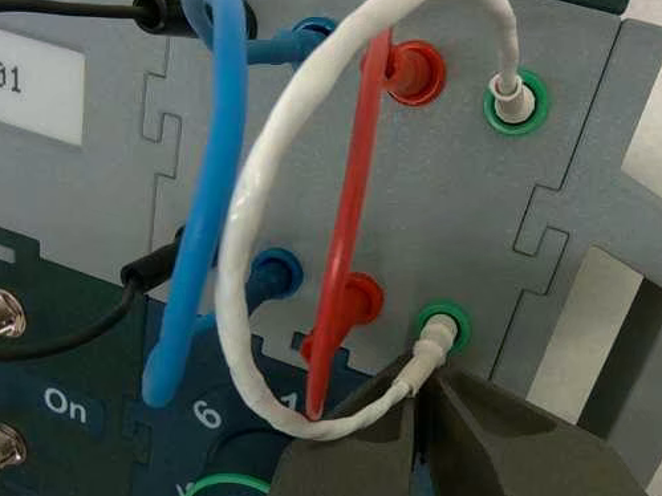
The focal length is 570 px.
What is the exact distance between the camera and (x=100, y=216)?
166mm

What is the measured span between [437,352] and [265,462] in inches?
2.48

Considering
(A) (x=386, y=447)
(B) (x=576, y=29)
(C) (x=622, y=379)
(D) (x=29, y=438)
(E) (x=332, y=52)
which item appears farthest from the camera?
(D) (x=29, y=438)

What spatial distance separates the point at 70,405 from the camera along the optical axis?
19.3 centimetres

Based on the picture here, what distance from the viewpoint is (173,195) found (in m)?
0.16

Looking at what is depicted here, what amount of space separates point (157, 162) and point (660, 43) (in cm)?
12.2

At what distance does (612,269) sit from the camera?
0.665ft

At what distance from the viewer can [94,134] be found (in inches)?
6.25

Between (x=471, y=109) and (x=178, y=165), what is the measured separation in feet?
0.25

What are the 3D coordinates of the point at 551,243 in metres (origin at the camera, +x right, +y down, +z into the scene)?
(0.051, -0.001, 0.126)

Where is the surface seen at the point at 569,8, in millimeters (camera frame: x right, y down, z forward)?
(48, -48, 112)

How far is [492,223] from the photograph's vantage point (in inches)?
5.09

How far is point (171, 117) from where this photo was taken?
14.9 centimetres

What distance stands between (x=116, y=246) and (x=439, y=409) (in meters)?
0.11

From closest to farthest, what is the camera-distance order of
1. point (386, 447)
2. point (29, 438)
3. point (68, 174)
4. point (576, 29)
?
point (386, 447), point (576, 29), point (68, 174), point (29, 438)

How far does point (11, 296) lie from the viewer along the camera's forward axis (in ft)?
0.61

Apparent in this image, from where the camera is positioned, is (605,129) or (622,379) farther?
(622,379)

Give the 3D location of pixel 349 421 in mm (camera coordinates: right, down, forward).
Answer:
(3, 27, 88)

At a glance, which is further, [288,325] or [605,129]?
[288,325]

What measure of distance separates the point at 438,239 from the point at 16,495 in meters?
0.19

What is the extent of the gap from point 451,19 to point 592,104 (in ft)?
0.11

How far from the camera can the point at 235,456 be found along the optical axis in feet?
0.53

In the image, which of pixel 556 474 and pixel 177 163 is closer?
pixel 556 474
